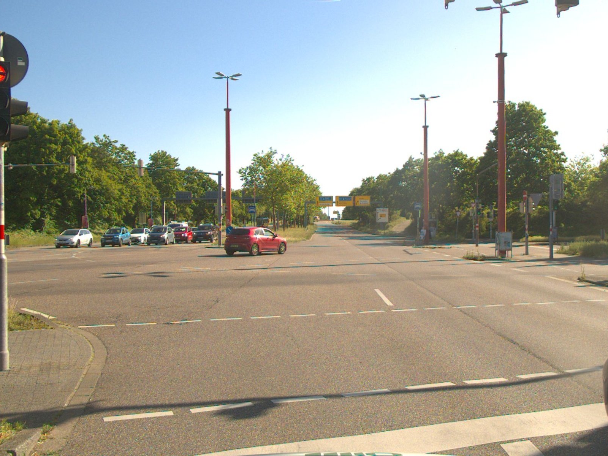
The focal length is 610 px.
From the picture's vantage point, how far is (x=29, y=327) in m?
9.61

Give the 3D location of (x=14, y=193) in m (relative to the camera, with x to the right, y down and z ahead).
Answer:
(-30.16, -3.46, 64.84)

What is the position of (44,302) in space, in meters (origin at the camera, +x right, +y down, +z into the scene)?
(-5.27, 1.44, 12.63)

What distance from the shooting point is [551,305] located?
41.0 ft

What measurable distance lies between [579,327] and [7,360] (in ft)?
26.6

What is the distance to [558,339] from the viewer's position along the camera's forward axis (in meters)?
8.65

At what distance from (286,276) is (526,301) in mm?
7866

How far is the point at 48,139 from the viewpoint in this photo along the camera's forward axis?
63.1 meters

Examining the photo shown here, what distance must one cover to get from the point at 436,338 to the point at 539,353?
4.86ft

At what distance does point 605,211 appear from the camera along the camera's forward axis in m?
66.7

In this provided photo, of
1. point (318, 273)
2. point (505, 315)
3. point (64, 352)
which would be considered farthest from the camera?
point (318, 273)

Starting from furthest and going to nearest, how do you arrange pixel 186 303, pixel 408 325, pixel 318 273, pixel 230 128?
pixel 230 128 → pixel 318 273 → pixel 186 303 → pixel 408 325

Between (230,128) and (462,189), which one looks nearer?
(230,128)

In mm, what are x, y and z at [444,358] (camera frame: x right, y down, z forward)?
(1702, 1503, 7370)

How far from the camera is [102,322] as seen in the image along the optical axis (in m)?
10.3

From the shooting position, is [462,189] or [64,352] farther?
[462,189]

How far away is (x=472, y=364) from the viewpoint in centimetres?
705

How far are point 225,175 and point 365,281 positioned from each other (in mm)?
32083

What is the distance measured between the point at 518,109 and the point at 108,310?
63.2 m

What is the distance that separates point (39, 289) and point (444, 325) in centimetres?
1024

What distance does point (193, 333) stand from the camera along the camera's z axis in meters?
9.23

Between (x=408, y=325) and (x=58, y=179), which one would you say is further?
(x=58, y=179)

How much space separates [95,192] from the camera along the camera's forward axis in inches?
2978
